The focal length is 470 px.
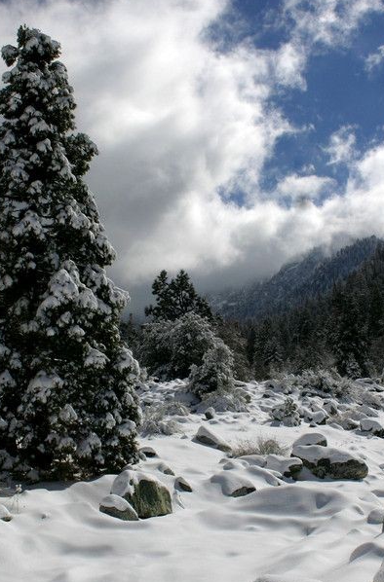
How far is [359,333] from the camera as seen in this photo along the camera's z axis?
44.9 meters

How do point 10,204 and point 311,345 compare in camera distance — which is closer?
point 10,204

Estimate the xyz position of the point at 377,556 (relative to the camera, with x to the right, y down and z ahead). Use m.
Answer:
(1.81, 2.58, 4.61)

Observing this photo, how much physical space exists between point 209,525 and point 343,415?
1091cm

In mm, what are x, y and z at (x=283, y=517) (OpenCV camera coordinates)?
(1341, 3331, 6968)

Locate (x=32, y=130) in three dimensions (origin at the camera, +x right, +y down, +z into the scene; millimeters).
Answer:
(-3181, -3202, 9354)

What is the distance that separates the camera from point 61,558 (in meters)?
5.15

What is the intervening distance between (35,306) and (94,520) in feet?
13.9

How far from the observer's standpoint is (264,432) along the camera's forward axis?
13563mm

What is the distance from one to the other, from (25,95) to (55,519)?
800 centimetres

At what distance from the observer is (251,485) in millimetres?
8349

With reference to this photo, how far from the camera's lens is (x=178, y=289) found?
4630cm

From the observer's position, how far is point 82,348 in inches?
348

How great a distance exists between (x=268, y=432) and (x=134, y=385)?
5.54 metres

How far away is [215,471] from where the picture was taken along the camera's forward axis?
9334mm

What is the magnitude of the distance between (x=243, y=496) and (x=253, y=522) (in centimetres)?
105

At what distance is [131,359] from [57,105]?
5419mm

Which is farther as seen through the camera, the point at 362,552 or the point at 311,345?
the point at 311,345

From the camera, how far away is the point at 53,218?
364 inches

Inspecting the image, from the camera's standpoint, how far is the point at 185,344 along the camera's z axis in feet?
76.4

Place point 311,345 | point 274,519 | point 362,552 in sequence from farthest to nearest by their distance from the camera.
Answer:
1. point 311,345
2. point 274,519
3. point 362,552

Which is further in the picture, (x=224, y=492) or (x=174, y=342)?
(x=174, y=342)

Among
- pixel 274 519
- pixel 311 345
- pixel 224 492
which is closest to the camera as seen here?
pixel 274 519
